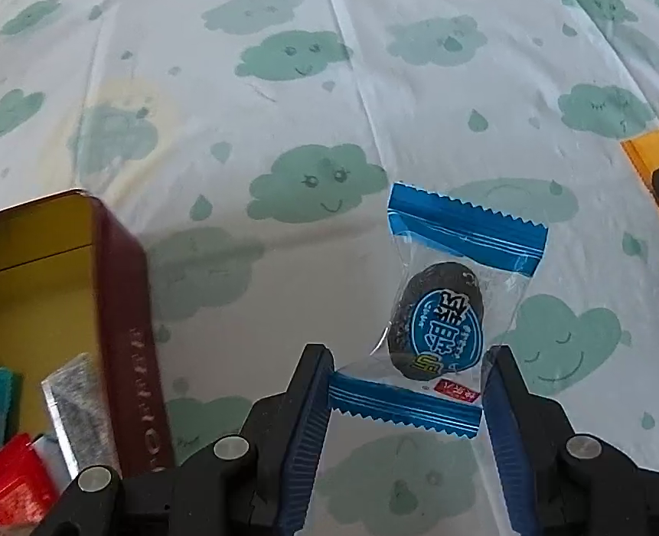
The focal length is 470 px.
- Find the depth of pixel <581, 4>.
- 27.1 cm
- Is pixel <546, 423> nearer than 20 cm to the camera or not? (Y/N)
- Y
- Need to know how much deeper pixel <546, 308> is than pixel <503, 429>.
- 10.6 cm
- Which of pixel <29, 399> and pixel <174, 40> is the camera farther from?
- Pixel <174, 40>
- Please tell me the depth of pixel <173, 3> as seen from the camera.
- 28.8 cm
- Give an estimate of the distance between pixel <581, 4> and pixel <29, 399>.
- 42.9 cm
